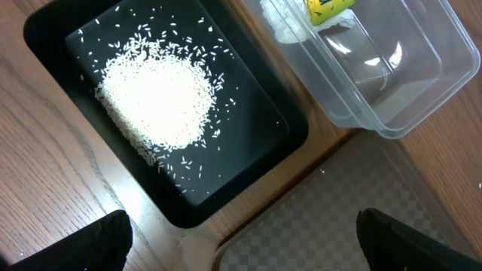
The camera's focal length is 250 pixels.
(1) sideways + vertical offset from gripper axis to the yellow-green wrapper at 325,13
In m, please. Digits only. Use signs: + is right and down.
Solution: +0.093, -0.075
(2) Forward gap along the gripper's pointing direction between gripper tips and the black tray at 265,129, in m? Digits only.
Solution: 0.210
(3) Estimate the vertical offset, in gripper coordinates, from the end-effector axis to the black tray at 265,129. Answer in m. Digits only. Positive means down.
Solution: +0.056
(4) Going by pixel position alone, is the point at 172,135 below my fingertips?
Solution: no
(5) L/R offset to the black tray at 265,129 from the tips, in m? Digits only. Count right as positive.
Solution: +0.028
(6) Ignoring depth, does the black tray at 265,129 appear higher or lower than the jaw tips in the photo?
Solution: higher
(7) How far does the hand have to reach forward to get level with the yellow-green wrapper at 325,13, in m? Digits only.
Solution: 0.237
